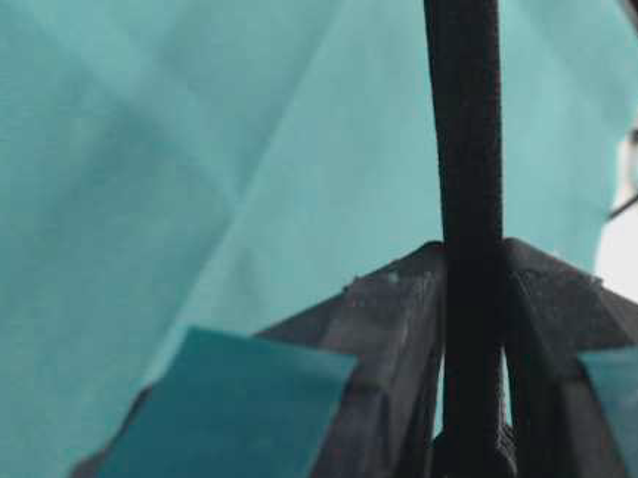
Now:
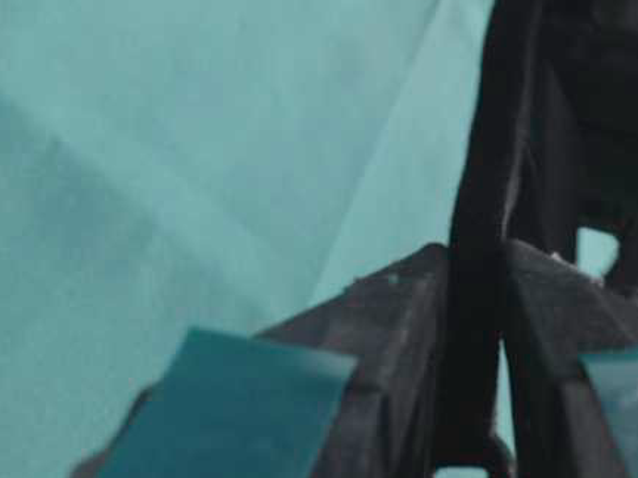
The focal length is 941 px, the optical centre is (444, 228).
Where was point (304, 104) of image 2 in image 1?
out of view
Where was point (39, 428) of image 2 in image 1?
out of view
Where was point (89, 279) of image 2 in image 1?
[19, 126]
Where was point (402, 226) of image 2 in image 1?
[356, 104]
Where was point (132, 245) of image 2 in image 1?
[66, 96]
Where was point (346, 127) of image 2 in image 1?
out of view
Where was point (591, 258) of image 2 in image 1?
[551, 154]
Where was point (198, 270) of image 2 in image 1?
[137, 128]
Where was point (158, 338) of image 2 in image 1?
[92, 192]
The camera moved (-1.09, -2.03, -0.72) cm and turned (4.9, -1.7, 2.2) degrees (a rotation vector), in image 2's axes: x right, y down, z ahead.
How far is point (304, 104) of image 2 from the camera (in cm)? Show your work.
Same point in image 1: out of view, so can't triangulate
Depth ~ 47.3 cm
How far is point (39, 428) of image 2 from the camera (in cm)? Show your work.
Same point in image 1: out of view, so can't triangulate
Depth ~ 30.3 cm
